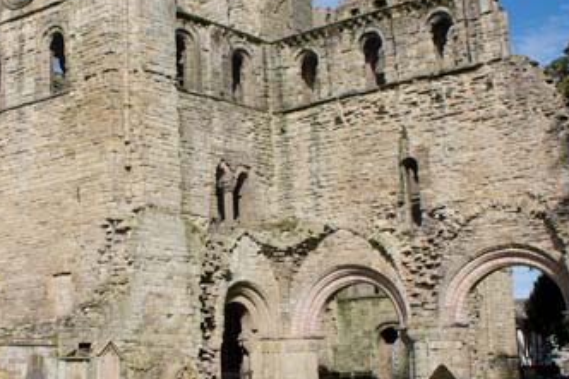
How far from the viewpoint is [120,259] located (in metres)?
23.4

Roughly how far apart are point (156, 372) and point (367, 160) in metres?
7.29

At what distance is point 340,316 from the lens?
32969 mm

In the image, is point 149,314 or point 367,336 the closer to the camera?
point 149,314

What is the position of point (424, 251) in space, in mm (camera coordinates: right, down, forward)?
(3008, 1328, 24536)

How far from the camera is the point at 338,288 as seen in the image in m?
26.1

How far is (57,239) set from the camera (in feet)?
80.7

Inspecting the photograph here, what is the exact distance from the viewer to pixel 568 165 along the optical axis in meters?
23.2

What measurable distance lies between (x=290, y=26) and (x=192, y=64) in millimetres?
4553

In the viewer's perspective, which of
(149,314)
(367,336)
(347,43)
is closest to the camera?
(149,314)

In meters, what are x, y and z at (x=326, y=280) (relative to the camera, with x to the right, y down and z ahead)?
(0.96, 2.09, 26.00)

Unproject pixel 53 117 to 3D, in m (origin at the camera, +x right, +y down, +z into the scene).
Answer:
(-5.28, -1.65, 25.23)

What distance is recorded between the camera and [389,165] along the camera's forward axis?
85.5 ft

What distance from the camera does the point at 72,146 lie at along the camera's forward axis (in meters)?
24.6

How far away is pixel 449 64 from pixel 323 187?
429 centimetres

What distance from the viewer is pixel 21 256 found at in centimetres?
2533

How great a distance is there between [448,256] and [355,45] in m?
6.09

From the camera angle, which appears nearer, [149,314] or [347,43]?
[149,314]

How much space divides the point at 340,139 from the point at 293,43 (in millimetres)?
3153

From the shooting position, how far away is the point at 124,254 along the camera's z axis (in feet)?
76.8

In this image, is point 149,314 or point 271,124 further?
point 271,124

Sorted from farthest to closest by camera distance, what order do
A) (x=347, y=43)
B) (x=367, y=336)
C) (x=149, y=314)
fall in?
(x=367, y=336) > (x=347, y=43) > (x=149, y=314)

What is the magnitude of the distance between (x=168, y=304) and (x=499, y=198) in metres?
7.35
